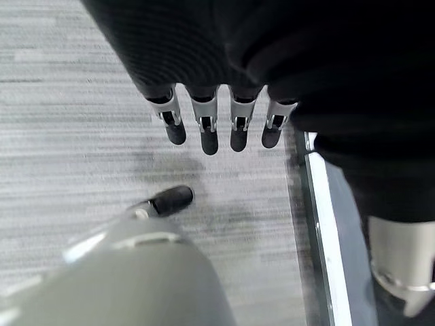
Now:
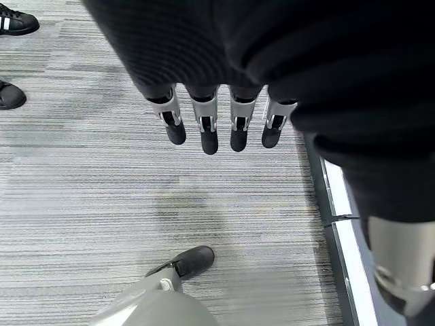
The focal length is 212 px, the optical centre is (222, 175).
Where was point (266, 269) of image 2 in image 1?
[242, 206]
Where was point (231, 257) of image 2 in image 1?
[209, 196]
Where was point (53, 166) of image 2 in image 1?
[10, 103]
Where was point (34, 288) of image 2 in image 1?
[11, 229]
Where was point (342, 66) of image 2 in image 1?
on the gripper
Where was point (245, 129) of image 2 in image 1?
on the gripper
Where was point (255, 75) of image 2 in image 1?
on the gripper
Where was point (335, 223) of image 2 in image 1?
[308, 155]
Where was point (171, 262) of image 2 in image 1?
[149, 200]
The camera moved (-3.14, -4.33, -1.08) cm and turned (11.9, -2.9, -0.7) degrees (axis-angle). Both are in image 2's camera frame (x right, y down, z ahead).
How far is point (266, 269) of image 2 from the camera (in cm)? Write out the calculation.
In image 1: (242, 206)
Lens distortion: small
Without the rotation = (242, 206) rotated by (-11.9, 2.9, 0.7) degrees = (254, 254)
Disparity in y = 254 - 269 = -15 px
Pixels from centre = 254 - 175 = 79 px
Depth = (focal length · move down - pixels from centre · move ahead) / disparity = (212 · (-4.33) - 79 · (-1.08)) / (-15) = (-917.96 - (-85.32)) / (-15) = -832.64 / (-15) = 55.5 cm
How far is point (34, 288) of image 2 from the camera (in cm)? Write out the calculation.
In image 1: (11, 229)
Lens distortion: small
Without the rotation = (11, 229) rotated by (-11.9, 2.9, 0.7) degrees = (16, 272)
Disparity in x = 16 - 34 = -18 px
Pixels from centre = 16 - 222 = -206 px
Depth = (focal length · move right - pixels from centre · move ahead) / disparity = (212 · (-3.14) - (-206) · (-1.08)) / (-18) = (-665.68 - 222.48) / (-18) = -888.16 / (-18) = 49.3 cm
